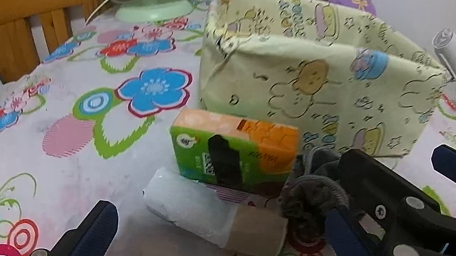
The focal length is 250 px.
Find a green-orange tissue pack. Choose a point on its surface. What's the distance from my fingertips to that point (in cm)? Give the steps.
Where the fingertips would meet: pixel (219, 196), depth: about 13.1 cm
Green-orange tissue pack: pixel (234, 145), depth: about 13.4 cm
Forward = object depth - fingertip depth = 13.4 - 13.1 = 0.3 cm
Right of the fingertips: about 0.8 cm
Down from the fingertips: about -2.8 cm
Total distance = sqrt(forward^2 + right^2 + down^2) = sqrt(0.3^2 + 0.8^2 + (-2.8)^2) = 2.9 cm
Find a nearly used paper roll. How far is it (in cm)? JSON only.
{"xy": [214, 218], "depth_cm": 13.8}
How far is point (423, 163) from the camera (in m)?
0.194
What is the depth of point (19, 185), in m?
0.156
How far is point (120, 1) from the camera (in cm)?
56.4
